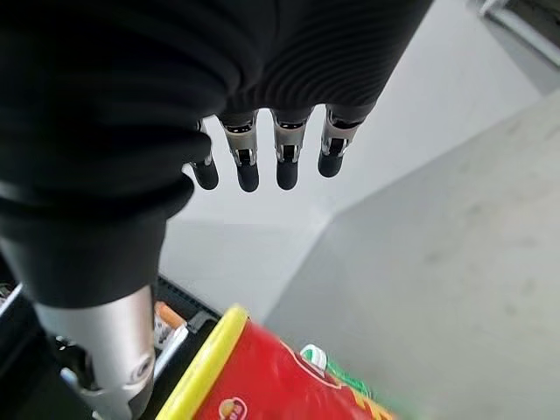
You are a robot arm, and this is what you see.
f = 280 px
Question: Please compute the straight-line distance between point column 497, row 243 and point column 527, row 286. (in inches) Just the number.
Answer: 3.3

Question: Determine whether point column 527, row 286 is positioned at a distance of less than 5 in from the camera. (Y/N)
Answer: N

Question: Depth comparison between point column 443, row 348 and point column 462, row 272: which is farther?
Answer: point column 462, row 272

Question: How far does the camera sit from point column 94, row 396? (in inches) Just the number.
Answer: 2.7

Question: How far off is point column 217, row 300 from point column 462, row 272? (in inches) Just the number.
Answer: 31.8

